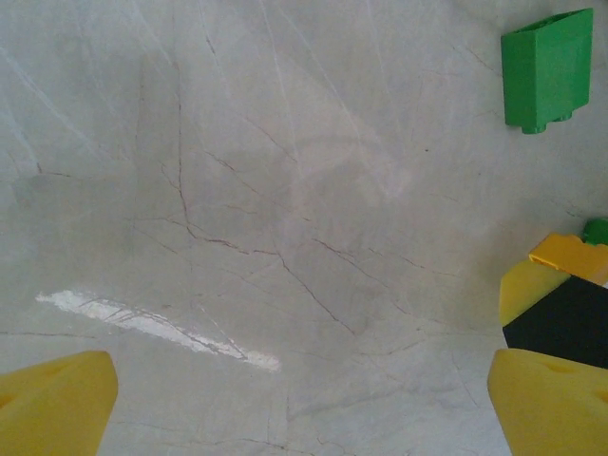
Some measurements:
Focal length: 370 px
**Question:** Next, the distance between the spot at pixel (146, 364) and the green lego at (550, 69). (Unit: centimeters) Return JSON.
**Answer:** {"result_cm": 19.6}

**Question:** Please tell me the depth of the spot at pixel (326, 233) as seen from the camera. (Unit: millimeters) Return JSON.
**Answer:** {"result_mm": 151}

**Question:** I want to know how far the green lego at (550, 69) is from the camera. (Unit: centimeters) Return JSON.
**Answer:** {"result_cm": 14.8}

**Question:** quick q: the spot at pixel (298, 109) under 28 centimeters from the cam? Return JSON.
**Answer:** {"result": true}

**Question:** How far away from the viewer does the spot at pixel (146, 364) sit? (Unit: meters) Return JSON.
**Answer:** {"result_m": 0.140}

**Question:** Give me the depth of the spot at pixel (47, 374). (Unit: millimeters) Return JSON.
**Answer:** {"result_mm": 77}

